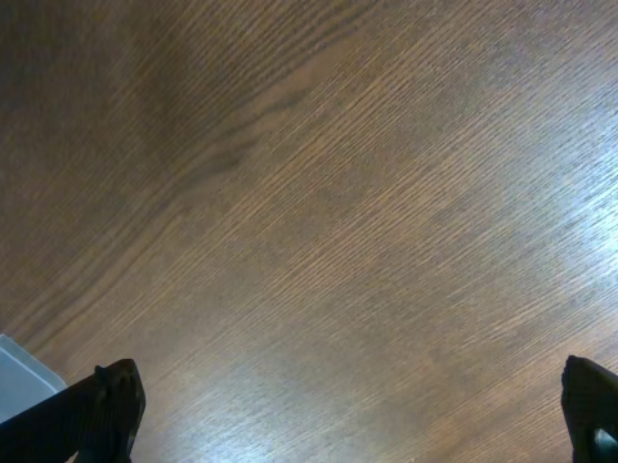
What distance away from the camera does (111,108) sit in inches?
9.73

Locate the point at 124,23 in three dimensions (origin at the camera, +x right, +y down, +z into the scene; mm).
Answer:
(-98, -111, 230)

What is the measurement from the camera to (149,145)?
0.251 m

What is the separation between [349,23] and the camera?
0.686ft

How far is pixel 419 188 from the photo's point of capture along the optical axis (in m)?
0.230

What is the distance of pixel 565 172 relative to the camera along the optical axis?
0.213m

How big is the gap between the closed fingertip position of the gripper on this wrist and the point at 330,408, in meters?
0.218

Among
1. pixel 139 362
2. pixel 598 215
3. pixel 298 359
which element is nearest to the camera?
pixel 598 215

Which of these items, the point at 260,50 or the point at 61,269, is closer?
the point at 260,50

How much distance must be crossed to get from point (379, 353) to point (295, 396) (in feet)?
0.231

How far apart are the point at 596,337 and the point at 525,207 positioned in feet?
0.320

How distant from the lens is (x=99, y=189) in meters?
0.266

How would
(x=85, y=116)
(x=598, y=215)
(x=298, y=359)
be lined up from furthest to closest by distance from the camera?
1. (x=298, y=359)
2. (x=85, y=116)
3. (x=598, y=215)

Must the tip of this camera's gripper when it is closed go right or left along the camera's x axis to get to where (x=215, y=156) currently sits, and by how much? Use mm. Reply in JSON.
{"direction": "left", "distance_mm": 61}

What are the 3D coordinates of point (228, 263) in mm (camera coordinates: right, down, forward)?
(-50, 20, 268)

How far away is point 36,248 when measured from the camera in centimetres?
28.9

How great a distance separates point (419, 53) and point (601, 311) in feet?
0.607

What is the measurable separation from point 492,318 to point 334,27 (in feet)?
0.625

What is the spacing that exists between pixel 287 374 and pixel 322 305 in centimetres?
6.1

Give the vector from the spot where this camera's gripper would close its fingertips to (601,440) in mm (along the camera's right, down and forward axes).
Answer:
(46, 4, -22)

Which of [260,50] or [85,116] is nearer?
[260,50]

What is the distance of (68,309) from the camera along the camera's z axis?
0.991ft

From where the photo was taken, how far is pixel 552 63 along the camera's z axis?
0.648 ft

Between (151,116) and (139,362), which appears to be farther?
(139,362)

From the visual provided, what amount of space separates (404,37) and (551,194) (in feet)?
0.379

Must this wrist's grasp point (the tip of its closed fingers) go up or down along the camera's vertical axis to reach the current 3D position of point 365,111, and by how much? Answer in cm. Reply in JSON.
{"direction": "up", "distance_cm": 9.9}

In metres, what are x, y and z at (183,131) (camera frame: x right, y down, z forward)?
(-0.071, -0.057, 0.244)
